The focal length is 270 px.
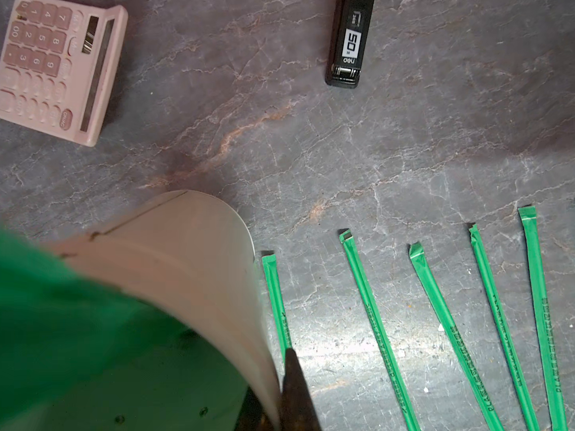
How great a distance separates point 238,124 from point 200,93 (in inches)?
1.93

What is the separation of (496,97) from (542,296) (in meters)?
0.189

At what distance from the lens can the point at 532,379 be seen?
28.2cm

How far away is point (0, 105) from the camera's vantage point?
0.252 m

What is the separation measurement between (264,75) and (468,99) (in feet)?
0.670

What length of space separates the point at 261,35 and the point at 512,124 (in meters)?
0.261

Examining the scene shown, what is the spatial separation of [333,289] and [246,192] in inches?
5.12

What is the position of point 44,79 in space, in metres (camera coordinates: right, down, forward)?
(-0.236, -0.124, 0.247)

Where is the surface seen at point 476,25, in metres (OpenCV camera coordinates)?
(0.183, -0.174, 0.266)

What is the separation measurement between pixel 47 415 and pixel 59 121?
9.58 inches

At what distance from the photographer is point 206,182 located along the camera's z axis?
272mm

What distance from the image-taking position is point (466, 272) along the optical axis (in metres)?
0.277

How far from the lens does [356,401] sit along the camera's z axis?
0.925 ft

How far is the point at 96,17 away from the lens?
9.38 inches

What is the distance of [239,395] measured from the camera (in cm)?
13.7

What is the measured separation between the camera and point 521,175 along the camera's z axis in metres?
0.273

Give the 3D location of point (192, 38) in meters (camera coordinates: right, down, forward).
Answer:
(-0.098, -0.169, 0.265)

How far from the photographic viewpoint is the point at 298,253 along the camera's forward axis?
275 millimetres
